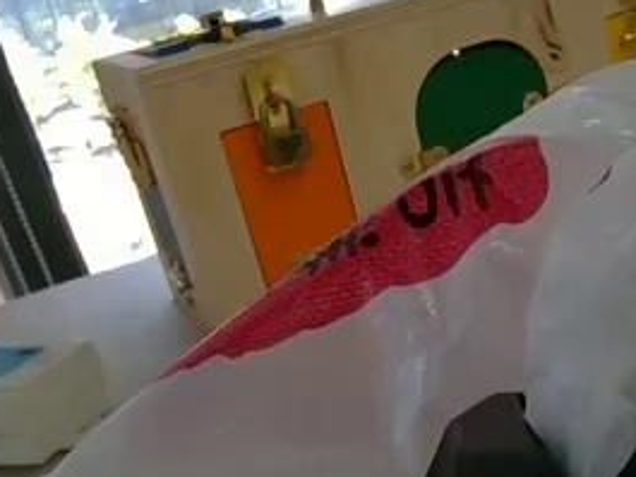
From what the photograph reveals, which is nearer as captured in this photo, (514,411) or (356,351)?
(514,411)

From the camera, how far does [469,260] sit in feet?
0.397

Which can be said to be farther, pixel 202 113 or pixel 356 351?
pixel 202 113

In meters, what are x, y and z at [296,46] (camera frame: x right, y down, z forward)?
(-0.008, -0.079, 0.410)

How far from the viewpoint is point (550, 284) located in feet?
0.314

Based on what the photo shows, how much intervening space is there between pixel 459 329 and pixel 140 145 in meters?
0.341

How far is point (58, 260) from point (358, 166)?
485 mm

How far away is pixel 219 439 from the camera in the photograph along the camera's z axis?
0.127 m

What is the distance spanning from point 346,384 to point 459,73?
31.1cm

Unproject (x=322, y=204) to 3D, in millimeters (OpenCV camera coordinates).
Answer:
(3, -14, 434)

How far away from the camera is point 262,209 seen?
0.433 meters

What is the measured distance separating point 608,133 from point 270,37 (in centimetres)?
29.5

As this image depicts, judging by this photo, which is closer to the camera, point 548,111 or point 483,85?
point 548,111

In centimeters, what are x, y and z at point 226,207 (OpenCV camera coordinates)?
(-3.9, -1.2, 43.1)

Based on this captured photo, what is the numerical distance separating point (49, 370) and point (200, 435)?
28.9cm

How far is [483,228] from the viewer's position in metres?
0.121

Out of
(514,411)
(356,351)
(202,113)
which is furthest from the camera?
(202,113)

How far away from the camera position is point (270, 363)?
0.421ft

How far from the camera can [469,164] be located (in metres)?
0.126

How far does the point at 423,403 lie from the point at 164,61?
1.041 feet

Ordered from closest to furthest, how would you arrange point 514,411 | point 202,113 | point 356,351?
point 514,411, point 356,351, point 202,113

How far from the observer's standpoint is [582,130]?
130 mm

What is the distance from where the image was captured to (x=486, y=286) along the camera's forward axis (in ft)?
0.388
